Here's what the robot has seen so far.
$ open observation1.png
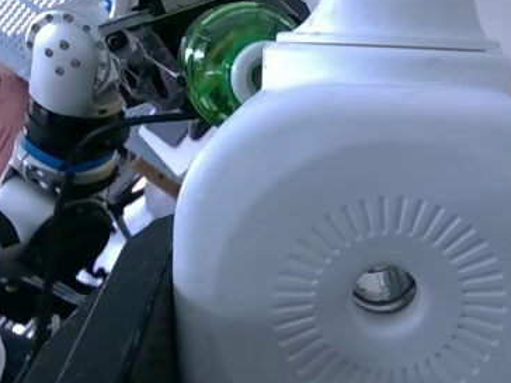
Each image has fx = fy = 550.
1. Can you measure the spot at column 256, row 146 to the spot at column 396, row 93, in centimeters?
1.8 cm
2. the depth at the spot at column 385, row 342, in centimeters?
7.2 cm
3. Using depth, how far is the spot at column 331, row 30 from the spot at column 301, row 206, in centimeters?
2.5 cm
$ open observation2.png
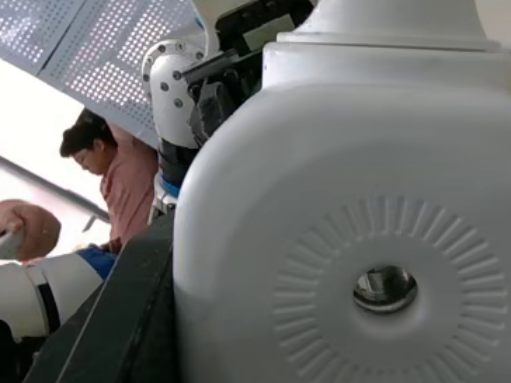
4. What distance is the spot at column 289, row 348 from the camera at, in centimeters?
7.3 cm
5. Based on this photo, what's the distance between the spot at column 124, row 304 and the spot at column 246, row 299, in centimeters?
1.5 cm
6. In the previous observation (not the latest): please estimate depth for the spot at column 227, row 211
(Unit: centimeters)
6.8 cm
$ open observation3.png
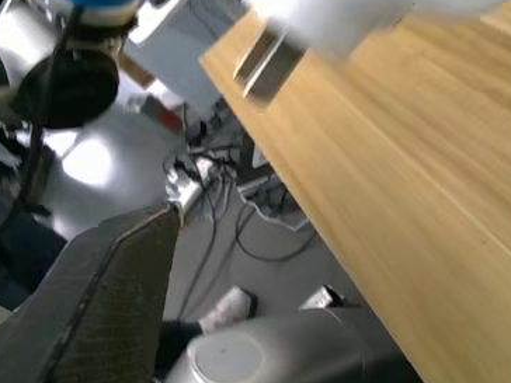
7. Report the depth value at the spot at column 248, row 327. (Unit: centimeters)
51.4 cm
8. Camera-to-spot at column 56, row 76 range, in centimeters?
34.1 cm
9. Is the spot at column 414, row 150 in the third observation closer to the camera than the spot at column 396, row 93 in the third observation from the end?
No
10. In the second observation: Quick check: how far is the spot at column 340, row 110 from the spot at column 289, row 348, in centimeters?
3.1 cm
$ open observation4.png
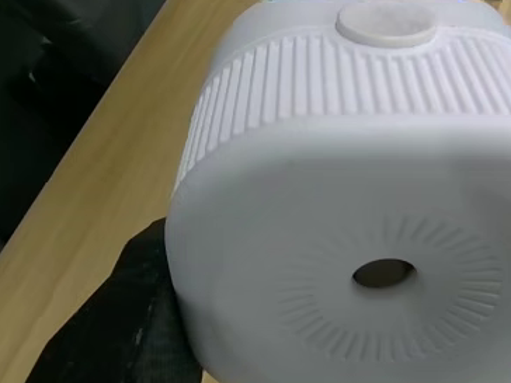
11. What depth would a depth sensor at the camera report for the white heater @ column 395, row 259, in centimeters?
7.3 cm
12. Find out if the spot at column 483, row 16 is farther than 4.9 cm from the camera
Yes
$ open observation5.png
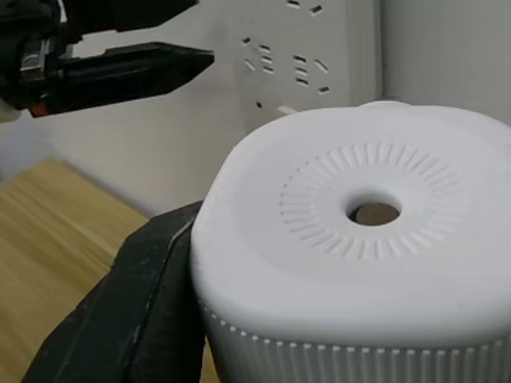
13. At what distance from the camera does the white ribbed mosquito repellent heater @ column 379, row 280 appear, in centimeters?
7.0 cm
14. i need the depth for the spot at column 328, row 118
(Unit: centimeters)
10.5 cm
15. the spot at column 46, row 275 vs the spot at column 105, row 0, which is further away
The spot at column 46, row 275
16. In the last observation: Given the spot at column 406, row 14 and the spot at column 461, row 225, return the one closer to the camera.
The spot at column 461, row 225
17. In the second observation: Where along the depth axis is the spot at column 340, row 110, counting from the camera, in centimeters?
6.6 cm
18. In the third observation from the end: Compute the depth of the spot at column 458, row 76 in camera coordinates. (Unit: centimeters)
46.3 cm
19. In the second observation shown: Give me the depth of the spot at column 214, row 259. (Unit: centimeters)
7.0 cm
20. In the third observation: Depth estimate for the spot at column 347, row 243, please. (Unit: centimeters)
45.1 cm
